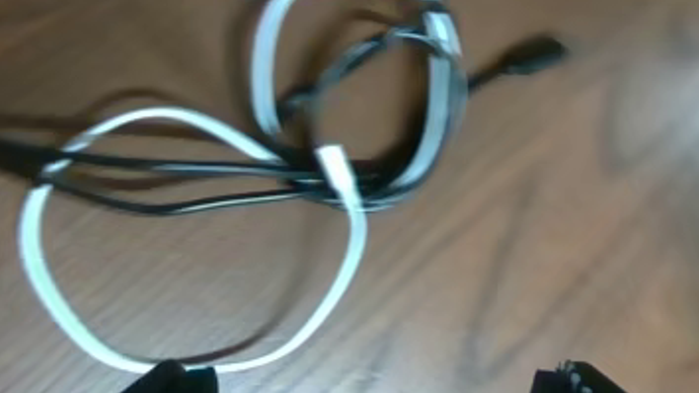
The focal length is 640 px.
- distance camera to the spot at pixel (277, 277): 0.260 m
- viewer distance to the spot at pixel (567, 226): 0.328 m
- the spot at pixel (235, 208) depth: 0.253 m
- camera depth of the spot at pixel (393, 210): 0.284 m
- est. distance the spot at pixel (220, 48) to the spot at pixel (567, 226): 0.195 m
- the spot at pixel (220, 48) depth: 0.253 m
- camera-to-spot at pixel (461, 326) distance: 0.297 m
